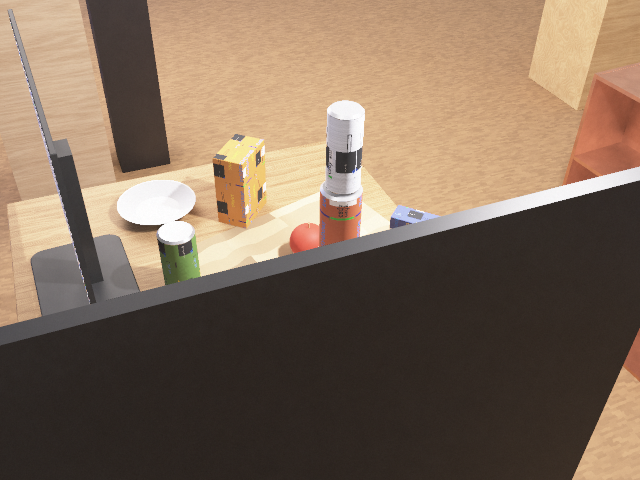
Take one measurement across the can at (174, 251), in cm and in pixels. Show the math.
Physical size ≈ 6.2 cm
Opposite edges: (160, 254), (196, 248)
Size in the image = √((196 - 160)² + (254 - 248)²) = 36 px
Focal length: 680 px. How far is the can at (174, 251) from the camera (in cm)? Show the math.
Depth = focal length × physical size / size in the image = 680 × 6.2 / 36 = 117.1 cm
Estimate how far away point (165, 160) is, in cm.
285.2
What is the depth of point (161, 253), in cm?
118.6
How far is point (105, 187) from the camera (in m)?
1.50
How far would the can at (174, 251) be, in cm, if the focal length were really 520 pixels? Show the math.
Depth = focal length × physical size / size in the image = 520 × 6.2 / 36 = 89.6 cm
